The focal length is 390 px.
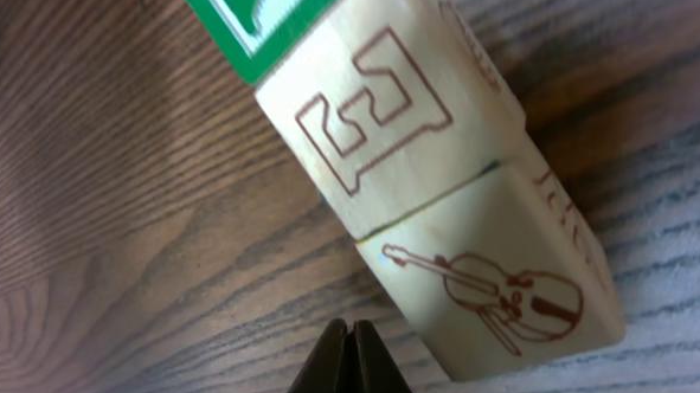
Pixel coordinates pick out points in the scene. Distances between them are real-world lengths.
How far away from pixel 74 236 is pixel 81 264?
1.5 cm

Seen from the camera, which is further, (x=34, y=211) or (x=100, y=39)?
(x=34, y=211)

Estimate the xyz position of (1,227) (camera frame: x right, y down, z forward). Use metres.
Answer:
(-0.172, 0.015, 0.187)

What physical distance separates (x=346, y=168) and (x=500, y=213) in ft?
0.076

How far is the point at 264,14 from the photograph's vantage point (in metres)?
0.057

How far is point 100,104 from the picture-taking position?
12.5 centimetres

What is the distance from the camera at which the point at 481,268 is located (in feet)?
0.183

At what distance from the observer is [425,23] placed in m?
0.049

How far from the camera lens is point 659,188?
0.229 feet

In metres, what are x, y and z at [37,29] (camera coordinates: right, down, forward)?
(-0.102, -0.055, 0.124)

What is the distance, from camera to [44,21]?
12.2 cm

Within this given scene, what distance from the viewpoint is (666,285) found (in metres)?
0.075

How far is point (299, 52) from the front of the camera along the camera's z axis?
0.056 meters

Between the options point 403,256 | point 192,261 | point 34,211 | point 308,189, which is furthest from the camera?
point 34,211

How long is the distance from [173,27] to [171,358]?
134mm

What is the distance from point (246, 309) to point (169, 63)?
0.081 meters

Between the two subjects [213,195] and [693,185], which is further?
[213,195]

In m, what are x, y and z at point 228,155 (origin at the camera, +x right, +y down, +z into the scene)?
(-0.035, -0.012, 0.109)

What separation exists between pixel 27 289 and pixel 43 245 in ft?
0.154

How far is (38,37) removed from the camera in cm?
12.5

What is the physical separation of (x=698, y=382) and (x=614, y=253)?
33 millimetres

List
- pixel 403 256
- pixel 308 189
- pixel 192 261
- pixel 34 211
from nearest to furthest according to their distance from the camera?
pixel 403 256 → pixel 308 189 → pixel 192 261 → pixel 34 211

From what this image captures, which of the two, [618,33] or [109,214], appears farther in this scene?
[109,214]
